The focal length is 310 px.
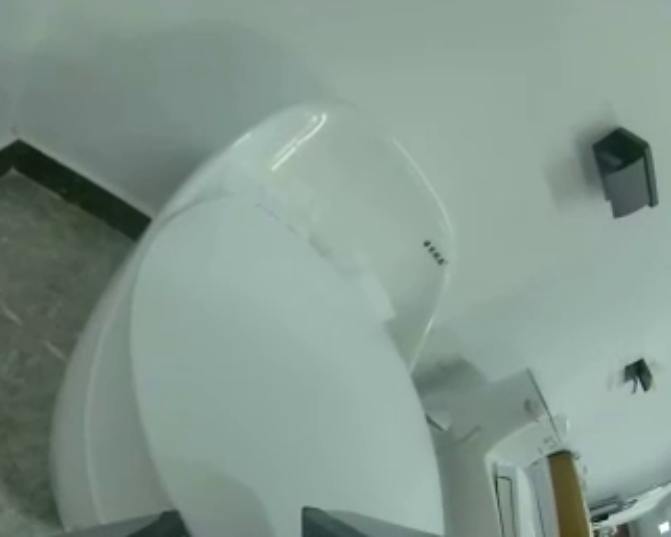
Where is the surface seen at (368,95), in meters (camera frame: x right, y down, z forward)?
(0.078, -0.348, 0.654)

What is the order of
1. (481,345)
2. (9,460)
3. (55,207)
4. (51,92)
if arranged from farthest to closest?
1. (481,345)
2. (55,207)
3. (51,92)
4. (9,460)

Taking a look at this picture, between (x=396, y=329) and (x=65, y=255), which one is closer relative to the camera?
(x=396, y=329)

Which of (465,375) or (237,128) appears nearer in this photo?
(237,128)

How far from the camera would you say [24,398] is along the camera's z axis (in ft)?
1.113

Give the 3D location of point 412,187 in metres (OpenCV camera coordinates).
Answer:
(0.112, -0.118, 0.485)

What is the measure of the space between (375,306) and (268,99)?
464mm

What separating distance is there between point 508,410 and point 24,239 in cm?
140.2

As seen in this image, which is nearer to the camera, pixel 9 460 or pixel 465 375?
pixel 9 460

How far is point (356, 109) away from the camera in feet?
1.458

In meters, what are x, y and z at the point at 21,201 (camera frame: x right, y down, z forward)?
(-0.742, -0.228, 0.560)

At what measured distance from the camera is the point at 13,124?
20.82 inches

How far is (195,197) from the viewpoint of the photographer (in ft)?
1.055

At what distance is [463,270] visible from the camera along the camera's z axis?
3.056 ft

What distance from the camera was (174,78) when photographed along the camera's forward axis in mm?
580

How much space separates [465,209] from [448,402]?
2.977 feet

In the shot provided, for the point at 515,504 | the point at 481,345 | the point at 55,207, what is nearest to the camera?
the point at 55,207

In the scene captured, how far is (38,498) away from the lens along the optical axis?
260 mm

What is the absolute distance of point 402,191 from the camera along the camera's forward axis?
48.4 centimetres

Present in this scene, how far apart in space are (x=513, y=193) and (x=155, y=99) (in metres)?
0.829

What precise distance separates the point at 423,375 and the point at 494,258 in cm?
54.4

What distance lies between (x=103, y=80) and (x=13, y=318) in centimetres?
54.0

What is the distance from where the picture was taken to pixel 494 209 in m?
0.824
